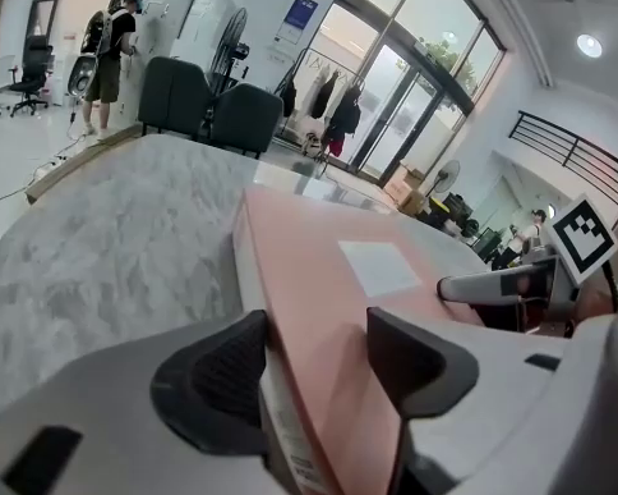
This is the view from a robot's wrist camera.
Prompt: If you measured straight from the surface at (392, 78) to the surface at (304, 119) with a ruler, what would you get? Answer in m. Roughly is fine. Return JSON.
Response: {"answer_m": 1.7}

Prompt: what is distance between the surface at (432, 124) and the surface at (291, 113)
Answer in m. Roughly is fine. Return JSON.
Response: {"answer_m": 2.8}

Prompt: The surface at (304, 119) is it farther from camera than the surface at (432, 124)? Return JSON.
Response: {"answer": false}

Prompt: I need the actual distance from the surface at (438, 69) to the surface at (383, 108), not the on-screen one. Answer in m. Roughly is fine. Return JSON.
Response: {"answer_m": 1.3}

